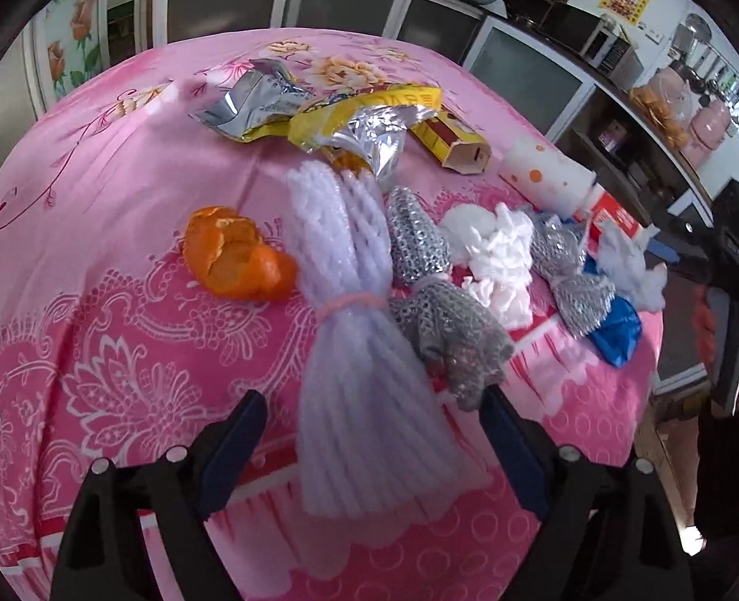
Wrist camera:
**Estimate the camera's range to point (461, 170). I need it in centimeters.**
I'd say 23.2 cm.

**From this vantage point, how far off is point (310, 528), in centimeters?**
Its depth is about 9.2 cm.

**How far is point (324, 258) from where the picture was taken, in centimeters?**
Roughly 11.7 cm from the viewpoint.

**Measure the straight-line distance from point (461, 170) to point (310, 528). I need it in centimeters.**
Approximately 26.6 cm.

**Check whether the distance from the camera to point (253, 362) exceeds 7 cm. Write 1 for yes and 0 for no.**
1

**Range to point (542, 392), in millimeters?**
About 149 mm from the camera.

